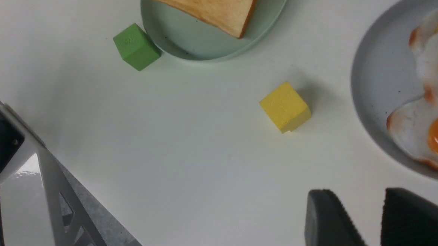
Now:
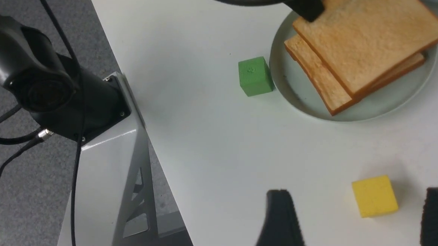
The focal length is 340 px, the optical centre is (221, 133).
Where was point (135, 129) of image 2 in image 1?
[35, 152]
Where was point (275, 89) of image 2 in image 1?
[162, 52]
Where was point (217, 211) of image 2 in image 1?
[149, 195]
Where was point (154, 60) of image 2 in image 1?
[32, 77]
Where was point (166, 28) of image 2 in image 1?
[34, 41]
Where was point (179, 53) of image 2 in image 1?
[56, 59]
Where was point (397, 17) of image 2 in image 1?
out of view
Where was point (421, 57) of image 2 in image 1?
out of view
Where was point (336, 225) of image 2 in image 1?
[264, 153]
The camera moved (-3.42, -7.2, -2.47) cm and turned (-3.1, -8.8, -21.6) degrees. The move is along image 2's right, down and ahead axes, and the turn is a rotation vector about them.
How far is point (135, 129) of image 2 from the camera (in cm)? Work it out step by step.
Match in image 1: (35, 152)
Lens distortion: small
Without the rotation = (35, 152) rotated by (3.1, 8.8, 21.6) degrees = (105, 77)
Parallax in y = 77 - 129 = -52 px
Pixels from centre = 77 - 133 = -56 px
Depth = (focal length × move down - pixels from centre × move ahead) / parallax = (340 × (-7.2) - (-56) × (-2.47)) / (-52) = (-2448 - 138.32) / (-52) = -2586.32 / (-52) = 49.7 cm
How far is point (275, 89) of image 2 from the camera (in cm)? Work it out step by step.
Match in image 1: (162, 52)
Lens distortion: small
Without the rotation = (162, 52) rotated by (3.1, 8.8, 21.6) degrees = (251, 27)
Parallax in y = 27 - 89 = -62 px
Pixels from centre = 27 - 133 = -106 px
Depth = (focal length × move down - pixels from centre × move ahead) / parallax = (340 × (-7.2) - (-106) × (-2.47)) / (-62) = (-2448 - 261.82) / (-62) = -2709.82 / (-62) = 43.7 cm
